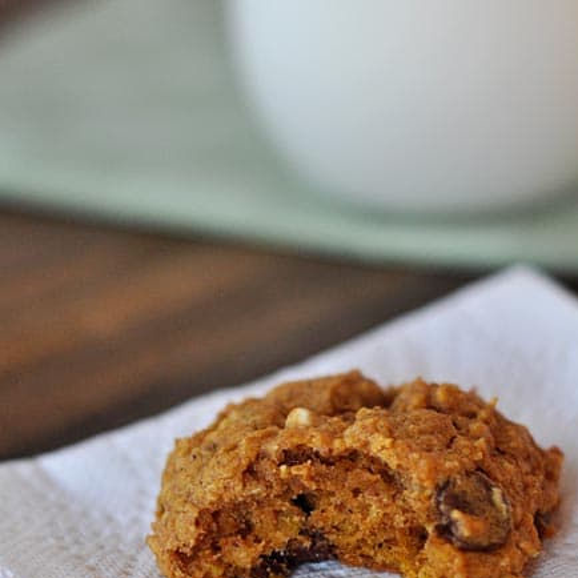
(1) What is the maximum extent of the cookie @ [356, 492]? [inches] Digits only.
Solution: 2.5
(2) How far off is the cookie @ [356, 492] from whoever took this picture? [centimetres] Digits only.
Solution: 29.5
